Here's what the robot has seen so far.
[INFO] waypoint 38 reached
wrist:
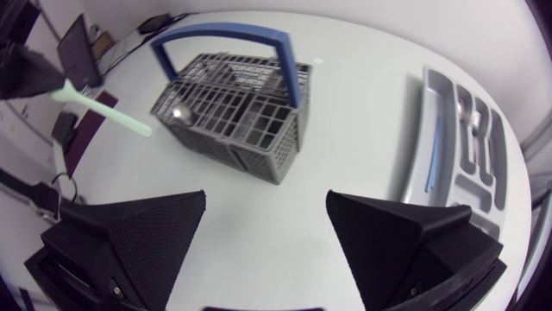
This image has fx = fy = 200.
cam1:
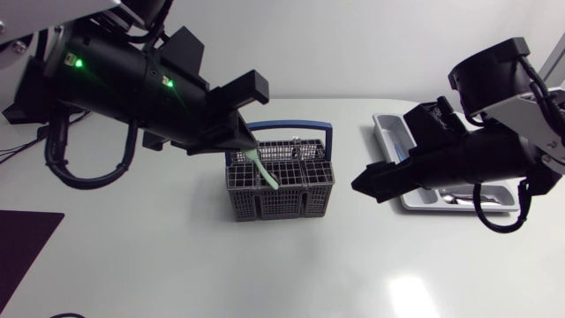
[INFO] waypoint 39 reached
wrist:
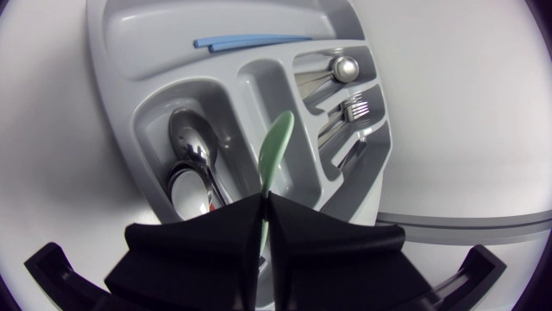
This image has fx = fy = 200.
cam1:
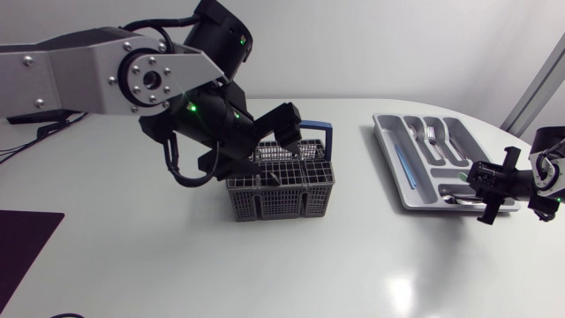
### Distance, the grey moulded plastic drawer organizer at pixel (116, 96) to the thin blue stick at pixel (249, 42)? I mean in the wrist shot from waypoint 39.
Just about 12.9 cm.

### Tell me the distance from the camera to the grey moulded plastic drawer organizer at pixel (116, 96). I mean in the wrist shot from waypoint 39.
Roughly 7.4 cm.

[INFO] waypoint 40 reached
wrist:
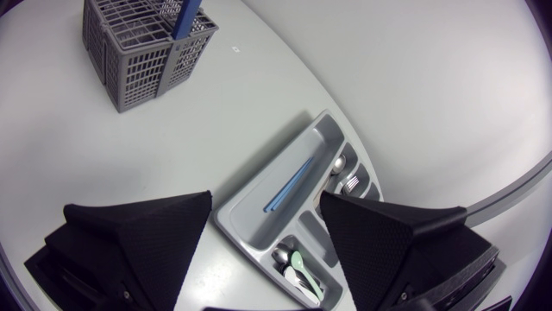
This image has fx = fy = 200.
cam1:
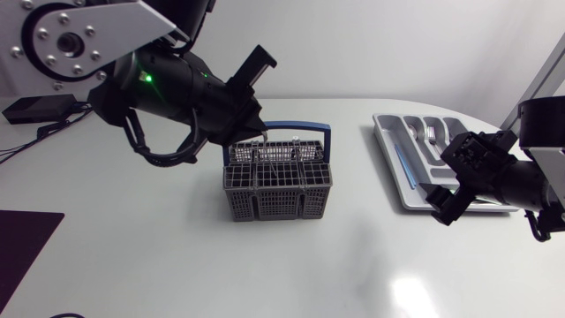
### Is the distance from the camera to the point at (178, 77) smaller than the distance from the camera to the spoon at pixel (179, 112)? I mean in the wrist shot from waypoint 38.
No

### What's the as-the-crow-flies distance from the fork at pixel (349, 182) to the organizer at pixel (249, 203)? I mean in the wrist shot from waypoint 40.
28.3 cm

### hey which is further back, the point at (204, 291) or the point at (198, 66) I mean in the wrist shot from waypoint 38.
The point at (198, 66) sits farther back.

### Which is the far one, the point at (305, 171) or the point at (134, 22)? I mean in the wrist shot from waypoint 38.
The point at (134, 22), it's more distant.

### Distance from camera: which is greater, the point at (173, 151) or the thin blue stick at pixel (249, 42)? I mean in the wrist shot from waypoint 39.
The more distant is the thin blue stick at pixel (249, 42).

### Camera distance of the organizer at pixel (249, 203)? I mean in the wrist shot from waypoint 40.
29.0 cm, roughly.

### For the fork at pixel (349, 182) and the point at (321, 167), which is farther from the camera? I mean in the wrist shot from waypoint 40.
the fork at pixel (349, 182)

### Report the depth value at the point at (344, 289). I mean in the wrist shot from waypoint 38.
Its depth is about 20.8 cm.

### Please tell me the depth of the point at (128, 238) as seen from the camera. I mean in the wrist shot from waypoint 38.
Maybe 4.6 cm.

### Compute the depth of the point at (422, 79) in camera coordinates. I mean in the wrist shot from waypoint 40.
It's 45.3 cm away.

